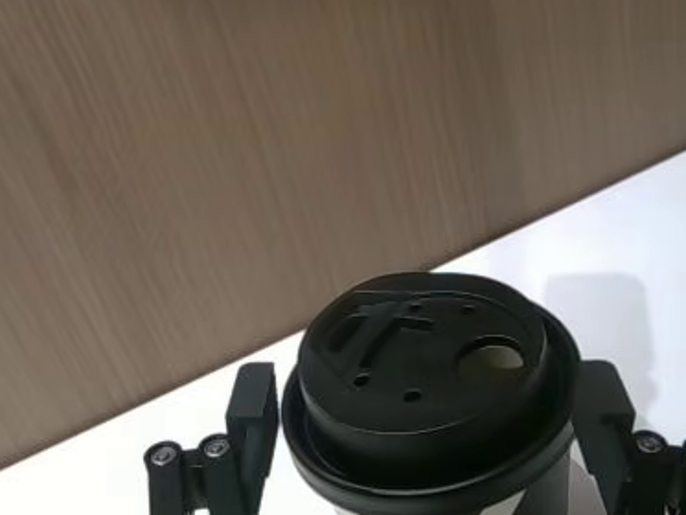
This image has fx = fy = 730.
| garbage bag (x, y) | Not in view. |
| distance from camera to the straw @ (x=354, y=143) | No straw in view. |
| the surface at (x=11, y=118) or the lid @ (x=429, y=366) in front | The lid @ (x=429, y=366). |
